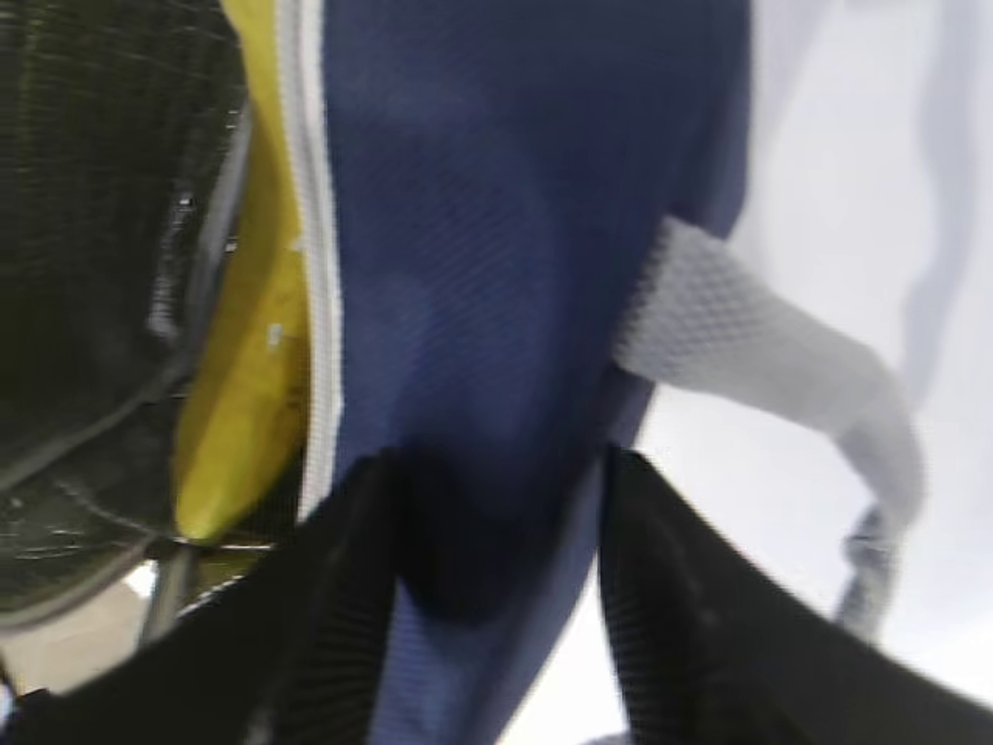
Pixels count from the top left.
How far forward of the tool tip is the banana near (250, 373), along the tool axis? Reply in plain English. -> About 12.6 cm, forward only.
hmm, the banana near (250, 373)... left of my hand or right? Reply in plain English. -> From what I can see, left.
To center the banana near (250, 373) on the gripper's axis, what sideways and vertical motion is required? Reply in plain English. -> It's 7.7 cm left and 3.9 cm down.
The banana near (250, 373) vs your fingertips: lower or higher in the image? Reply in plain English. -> In the image, the banana near (250, 373) appears higher than the fingertips.
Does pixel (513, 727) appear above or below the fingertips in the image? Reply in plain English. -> In the image, pixel (513, 727) is below the fingertips.
